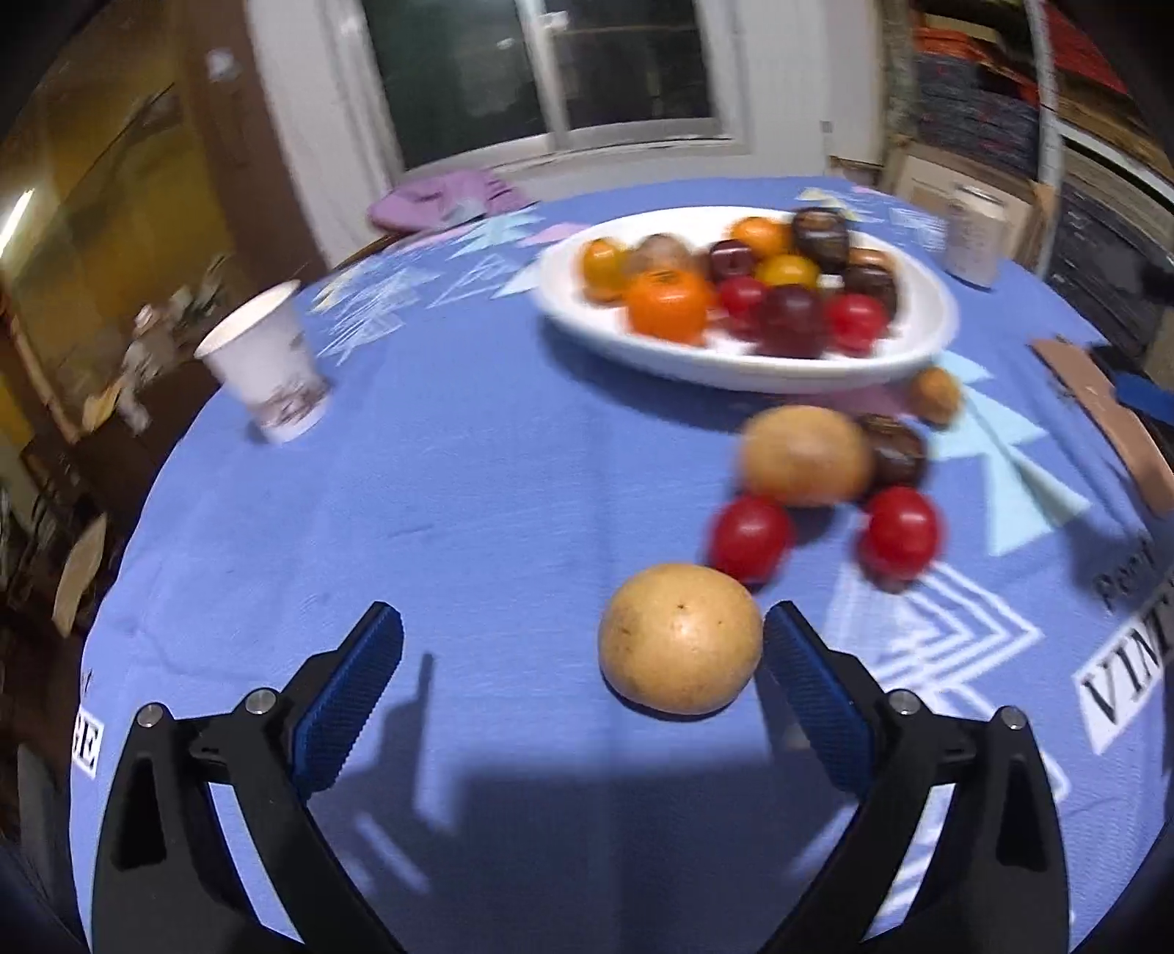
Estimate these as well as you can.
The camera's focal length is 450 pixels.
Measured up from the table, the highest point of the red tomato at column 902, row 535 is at 26 millimeters.
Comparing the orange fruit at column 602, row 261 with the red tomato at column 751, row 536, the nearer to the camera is the red tomato.
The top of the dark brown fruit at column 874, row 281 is 46 millimeters above the table.
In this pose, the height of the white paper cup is 78 millimeters.
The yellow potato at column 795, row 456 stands 43 millimeters high.
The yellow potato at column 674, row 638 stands 30 millimeters high.
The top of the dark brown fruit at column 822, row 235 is 67 millimeters above the table.
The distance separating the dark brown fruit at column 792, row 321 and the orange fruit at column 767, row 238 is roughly 117 millimeters.
